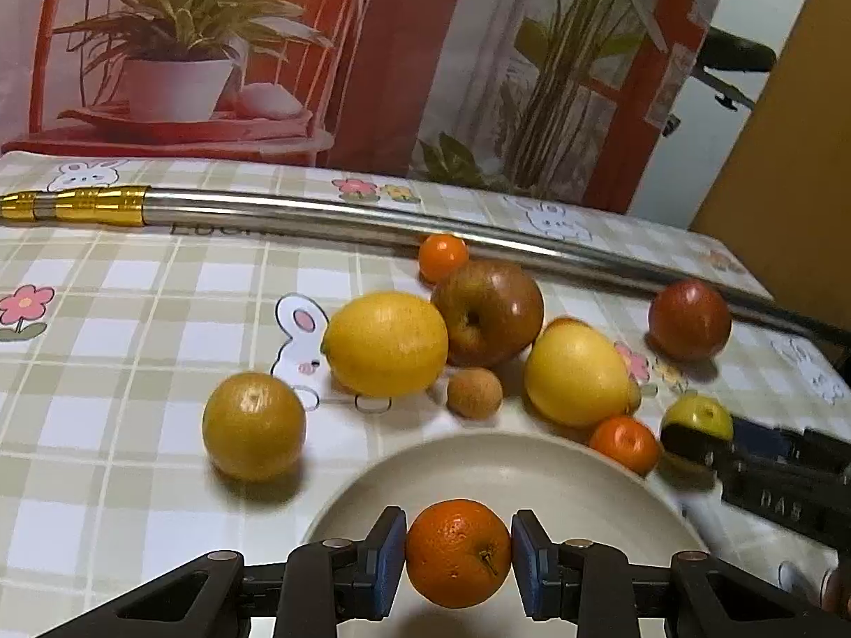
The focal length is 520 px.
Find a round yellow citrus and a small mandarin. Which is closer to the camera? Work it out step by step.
Round yellow citrus: at (253, 426), depth ≈ 19.3 cm
Small mandarin: at (456, 553), depth ≈ 13.6 cm
Comparison: 13.6 < 19.3
Closer to the camera: small mandarin
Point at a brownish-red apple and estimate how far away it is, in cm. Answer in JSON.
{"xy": [489, 311], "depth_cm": 27.7}
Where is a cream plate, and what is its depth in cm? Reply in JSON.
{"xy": [533, 476], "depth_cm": 24.7}
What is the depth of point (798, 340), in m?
0.504
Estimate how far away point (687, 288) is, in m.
0.358
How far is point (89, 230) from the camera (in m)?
0.300
